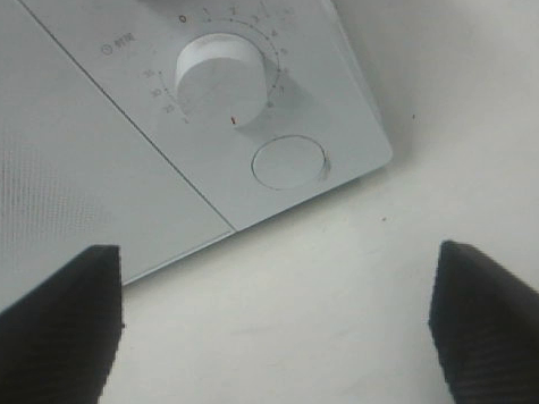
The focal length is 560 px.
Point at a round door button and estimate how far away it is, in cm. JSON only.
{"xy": [289, 162], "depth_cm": 27.1}
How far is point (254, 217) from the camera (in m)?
0.293
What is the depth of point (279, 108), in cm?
24.9
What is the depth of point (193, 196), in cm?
27.9
